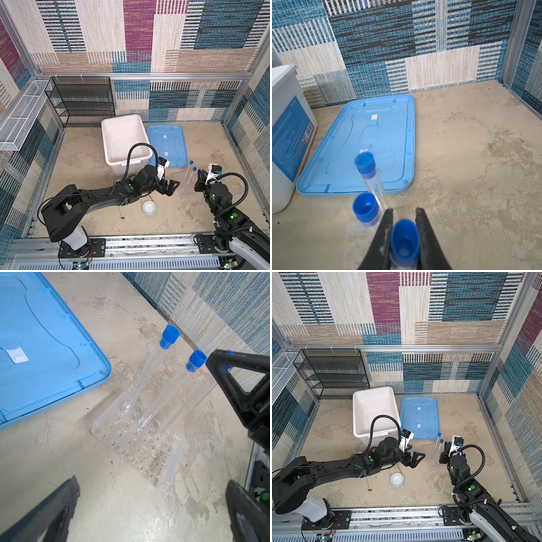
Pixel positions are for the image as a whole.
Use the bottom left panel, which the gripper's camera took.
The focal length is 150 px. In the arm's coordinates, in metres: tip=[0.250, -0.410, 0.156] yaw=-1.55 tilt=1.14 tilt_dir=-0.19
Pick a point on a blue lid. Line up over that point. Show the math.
Blue lid: pixel (14, 353)
Spot straight below the gripper: (105, 506)
Offset right in the image ≈ -0.170 m
Offset up in the image ≈ 0.180 m
Image right, in the arm's axes = (cos(yaw), sin(yaw)) = (cos(-1.55), sin(-1.55)) = (0.021, -1.000)
Image up, in the arm's axes = (-sin(yaw), cos(yaw)) = (1.000, 0.021)
Move = offset right × image right + offset up × image up = -0.170 × (0.021, -1.000) + 0.180 × (1.000, 0.021) = (0.176, 0.174) m
Target = tip + move = (0.250, -0.410) + (0.176, 0.174) = (0.426, -0.236) m
Distance to move = √(0.176² + 0.174²) = 0.247 m
Lined up before the move (within 0.02 m)? 0.247 ≥ 0.02, so no
